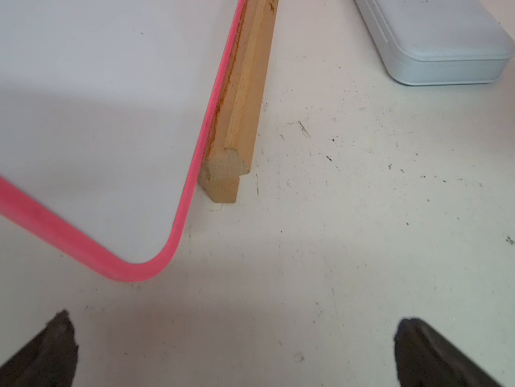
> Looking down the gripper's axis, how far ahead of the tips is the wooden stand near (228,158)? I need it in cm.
about 7.8 cm
